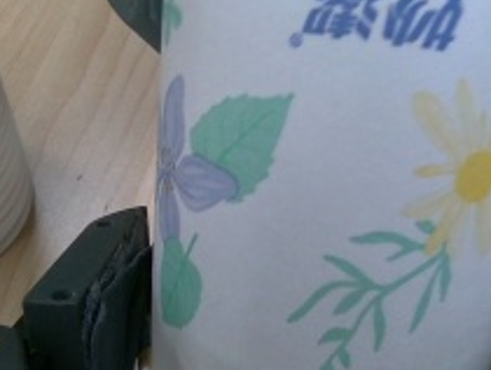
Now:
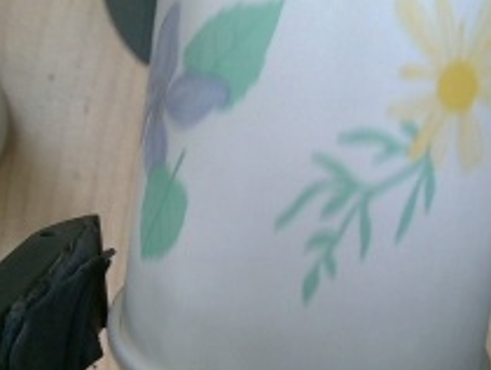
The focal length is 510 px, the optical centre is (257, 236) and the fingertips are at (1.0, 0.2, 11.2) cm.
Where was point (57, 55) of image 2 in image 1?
[89, 159]
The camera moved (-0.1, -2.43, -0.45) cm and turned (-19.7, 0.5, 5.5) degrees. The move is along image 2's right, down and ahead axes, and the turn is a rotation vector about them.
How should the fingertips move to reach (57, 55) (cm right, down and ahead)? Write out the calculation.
Match in image 1: (89, 159)
Lens distortion: small
Without the rotation = (89, 159) rotated by (19.7, -0.5, -5.5) degrees = (48, -19)
Shift in y = -19 - 55 = -74 px
Pixels from centre = -19 - 236 = -255 px
Depth = (focal length · move down - pixels from centre · move ahead) / shift = (510 · (-2.43) - (-255) · (-0.45)) / (-74) = (-1239.3 - 114.75) / (-74) = -1354.05 / (-74) = 18.3 cm
Right of the camera = (x - centre x) · depth / focal length = (57 - 257) · 18.3 / 510 = -7.2 cm
Down from the camera = (y - centre y) · depth / focal length = (55 - 236) · 18.3 / 510 = -6.5 cm
Offset = (right, down, depth) - fingertips = (-7.2, -6.5, 18.3) - (1.0, 0.2, 11.2) = (-8.2, -6.7, 7.1) cm
If I closed now, would that point be between the fingertips? no
